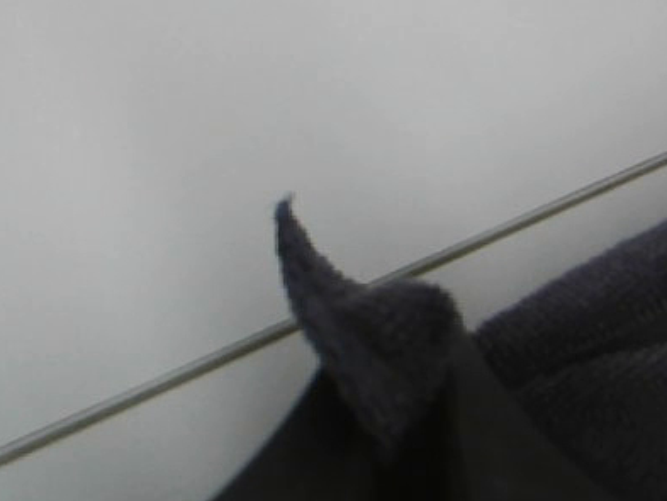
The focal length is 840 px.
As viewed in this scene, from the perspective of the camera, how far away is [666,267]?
20.9 centimetres

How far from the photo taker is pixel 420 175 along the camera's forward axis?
0.238 meters

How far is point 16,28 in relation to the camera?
0.880ft

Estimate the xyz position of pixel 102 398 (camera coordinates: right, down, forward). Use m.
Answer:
(-0.055, 0.035, 0.214)

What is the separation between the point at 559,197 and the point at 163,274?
110mm

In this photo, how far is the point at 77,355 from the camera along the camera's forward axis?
219 mm

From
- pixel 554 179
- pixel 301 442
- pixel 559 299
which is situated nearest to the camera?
pixel 301 442

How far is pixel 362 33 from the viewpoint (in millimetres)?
262

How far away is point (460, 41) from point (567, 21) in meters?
0.036

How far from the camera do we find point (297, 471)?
0.264 ft

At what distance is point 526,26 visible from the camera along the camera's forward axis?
261 millimetres

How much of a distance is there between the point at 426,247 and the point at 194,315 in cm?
6.3

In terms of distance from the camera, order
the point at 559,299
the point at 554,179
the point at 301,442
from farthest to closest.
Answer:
the point at 554,179, the point at 559,299, the point at 301,442

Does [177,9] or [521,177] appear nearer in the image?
[521,177]

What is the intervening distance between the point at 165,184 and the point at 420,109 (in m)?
0.077

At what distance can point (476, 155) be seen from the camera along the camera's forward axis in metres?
0.240

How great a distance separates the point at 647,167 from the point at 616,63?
38 millimetres

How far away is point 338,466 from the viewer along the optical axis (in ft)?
0.267

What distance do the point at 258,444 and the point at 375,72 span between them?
0.115 meters

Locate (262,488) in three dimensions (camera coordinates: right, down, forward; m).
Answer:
(-0.006, 0.021, 0.078)

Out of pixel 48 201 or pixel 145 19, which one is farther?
pixel 145 19

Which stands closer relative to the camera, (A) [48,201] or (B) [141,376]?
(B) [141,376]

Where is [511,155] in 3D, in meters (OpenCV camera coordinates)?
(0.052, -0.027, 0.239)
